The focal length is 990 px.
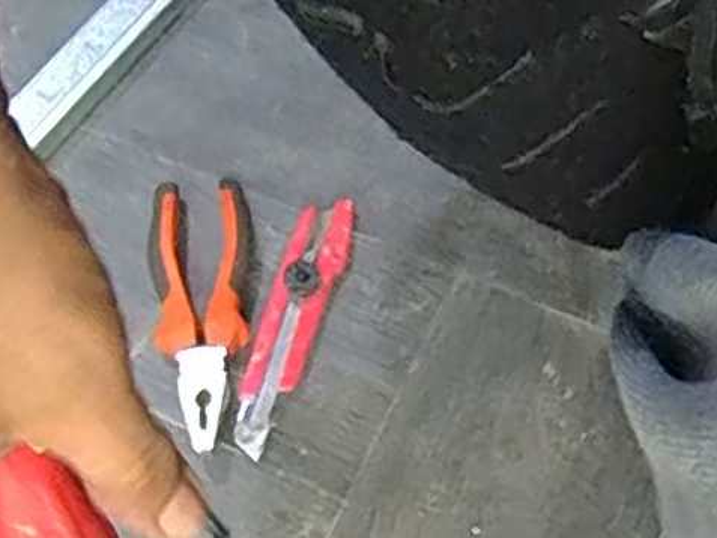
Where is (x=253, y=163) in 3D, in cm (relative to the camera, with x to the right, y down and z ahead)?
(-6.6, -6.7, 62.6)

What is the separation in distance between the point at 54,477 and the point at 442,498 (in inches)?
11.86

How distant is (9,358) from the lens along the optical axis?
21.8 cm

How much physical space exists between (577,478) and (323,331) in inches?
6.30

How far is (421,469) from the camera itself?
1.730 ft

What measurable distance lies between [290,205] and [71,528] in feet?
1.223

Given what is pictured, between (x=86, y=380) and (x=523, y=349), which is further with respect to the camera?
(x=523, y=349)

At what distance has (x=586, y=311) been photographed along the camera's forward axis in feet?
1.877

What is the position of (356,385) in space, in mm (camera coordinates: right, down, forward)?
(-1, 65, 552)

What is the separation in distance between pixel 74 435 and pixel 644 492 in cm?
36.1

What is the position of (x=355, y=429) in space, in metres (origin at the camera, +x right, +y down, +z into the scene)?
(-0.002, 0.087, 0.540)

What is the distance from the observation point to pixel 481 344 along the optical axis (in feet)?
1.853

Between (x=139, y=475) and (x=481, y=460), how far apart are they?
0.318 m

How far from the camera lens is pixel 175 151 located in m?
0.636

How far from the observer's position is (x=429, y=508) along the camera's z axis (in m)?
0.515

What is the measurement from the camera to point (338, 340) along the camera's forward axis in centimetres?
56.4

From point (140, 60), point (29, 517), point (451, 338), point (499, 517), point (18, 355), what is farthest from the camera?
point (140, 60)

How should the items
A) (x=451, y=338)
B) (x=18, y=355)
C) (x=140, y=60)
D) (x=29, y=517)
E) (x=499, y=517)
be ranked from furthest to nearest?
(x=140, y=60), (x=451, y=338), (x=499, y=517), (x=29, y=517), (x=18, y=355)

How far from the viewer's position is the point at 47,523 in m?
0.249

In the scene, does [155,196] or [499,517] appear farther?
[155,196]

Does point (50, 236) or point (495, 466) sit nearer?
point (50, 236)

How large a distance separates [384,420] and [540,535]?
0.335 ft

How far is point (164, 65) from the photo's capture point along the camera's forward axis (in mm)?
675
